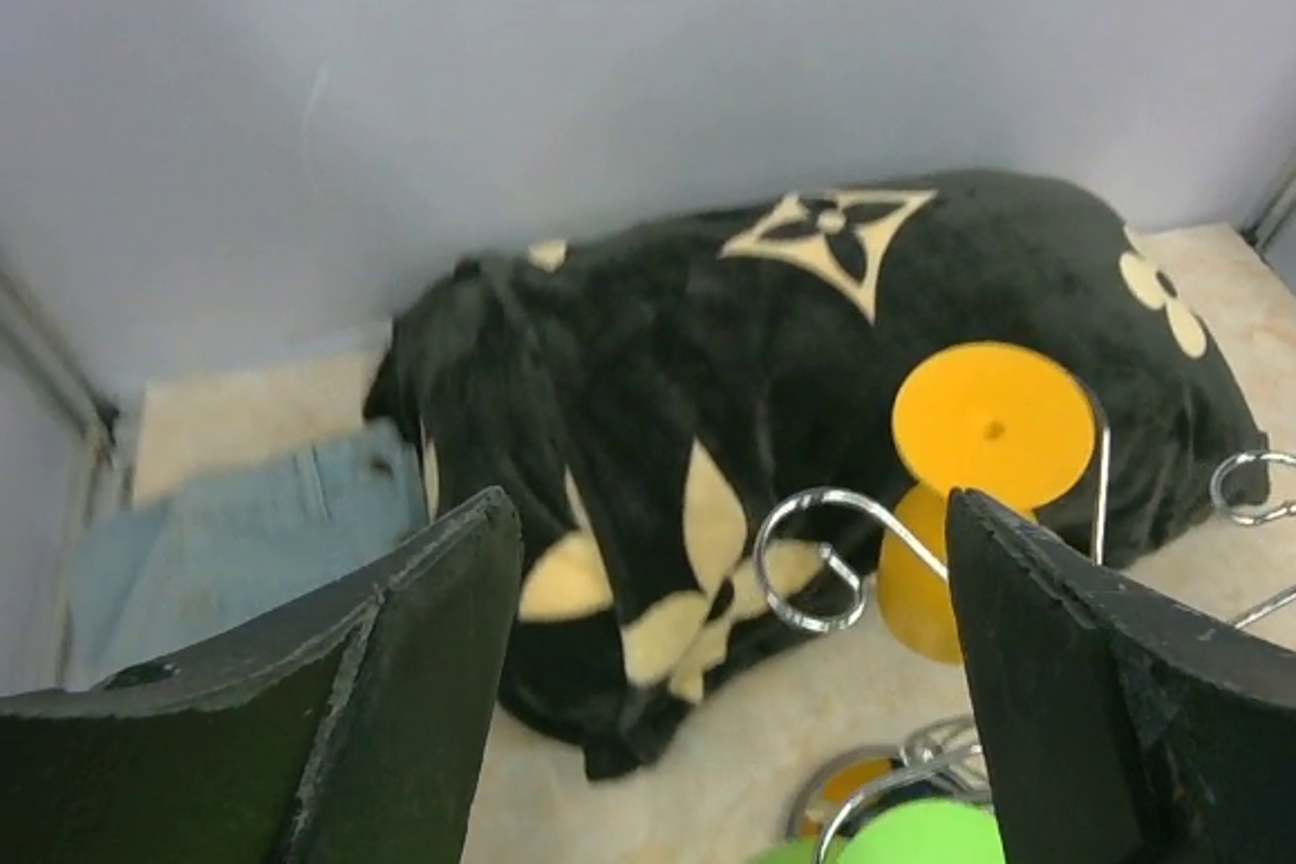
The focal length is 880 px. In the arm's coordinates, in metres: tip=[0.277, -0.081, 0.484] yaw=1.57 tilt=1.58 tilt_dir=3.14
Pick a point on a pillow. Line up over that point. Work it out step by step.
Pillow: pixel (654, 379)
Going straight down, the gripper lands: below the picture
Gap right in the picture ≈ -0.024 m
Gap up in the picture ≈ 0.264 m
Picture right, in the arm's axes = (cos(yaw), sin(yaw)) = (cos(1.57), sin(1.57)) = (0.001, 1.000)
Picture up, in the arm's axes = (-sin(yaw), cos(yaw)) = (-1.000, 0.001)
Move = gap right * picture right + gap up * picture up = -0.024 * (0.001, 1.000) + 0.264 * (-1.000, 0.001) = (-0.264, -0.024) m
Target = tip + move = (0.277, -0.081) + (-0.264, -0.024) = (0.013, -0.105) m
Length of the move = sqrt((-0.264)^2 + (-0.024)^2) = 0.265 m
Lined up before the move (within 0.02 m)? 0.265 >= 0.02, so no
